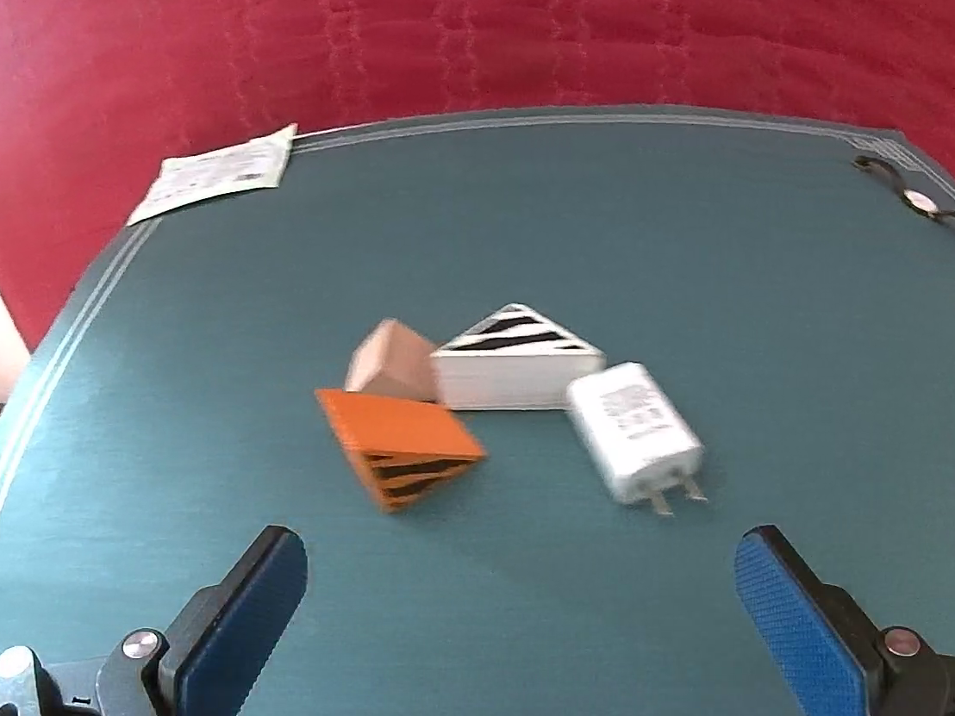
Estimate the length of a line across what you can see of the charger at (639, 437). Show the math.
True span: about 4.7 cm
Endpoints: (603, 370), (667, 489)
Span in pixels = sqrt((667 - 603)^2 + (489 - 370)^2) = 135 px
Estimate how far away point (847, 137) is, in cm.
41.8
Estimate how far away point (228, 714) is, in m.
0.064
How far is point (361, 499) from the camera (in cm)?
18.1
